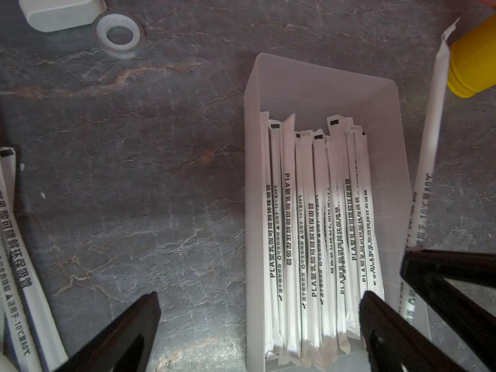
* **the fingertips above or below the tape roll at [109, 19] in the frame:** below
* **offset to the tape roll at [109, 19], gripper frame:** left 6.1 in, up 5.3 in and forward 8.0 in
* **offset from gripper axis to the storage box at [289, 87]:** right 1.5 in and up 2.8 in
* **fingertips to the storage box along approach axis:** 8.2 in
